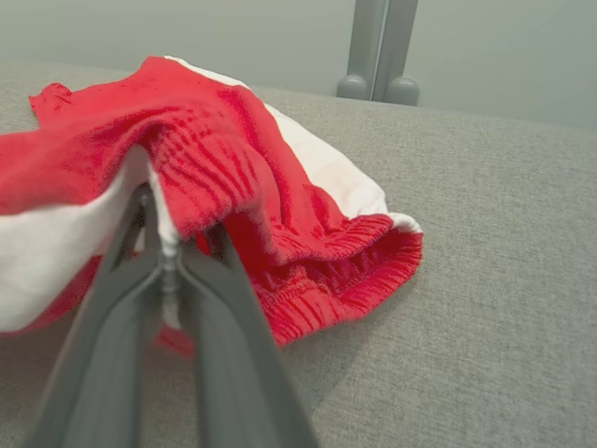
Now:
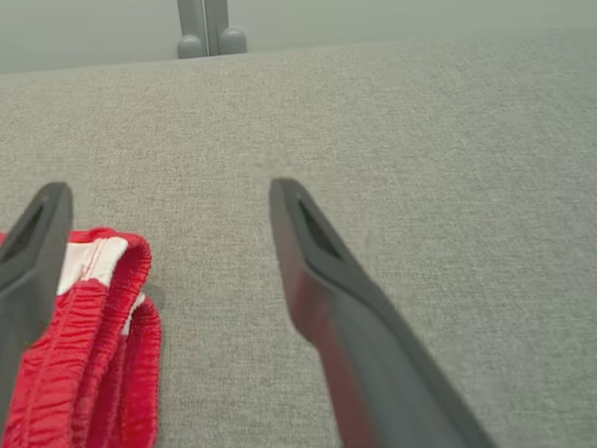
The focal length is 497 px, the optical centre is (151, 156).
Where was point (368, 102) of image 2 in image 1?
[593, 205]
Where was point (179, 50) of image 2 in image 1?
[339, 88]
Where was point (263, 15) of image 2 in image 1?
[447, 72]
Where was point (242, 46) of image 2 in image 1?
[412, 99]
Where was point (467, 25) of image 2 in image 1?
out of view
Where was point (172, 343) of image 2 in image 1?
moved
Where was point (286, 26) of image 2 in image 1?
[472, 90]
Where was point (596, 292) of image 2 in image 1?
out of view
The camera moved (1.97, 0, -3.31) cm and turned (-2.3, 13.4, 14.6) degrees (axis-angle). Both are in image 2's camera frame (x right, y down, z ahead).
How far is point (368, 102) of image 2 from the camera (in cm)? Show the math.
Same point in image 1: (593, 205)
Lens distortion: too large to triangulate
Depth ≈ 34.9 cm
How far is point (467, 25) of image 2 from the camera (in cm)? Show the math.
Same point in image 1: out of view, so can't triangulate
Depth ≈ 70.5 cm
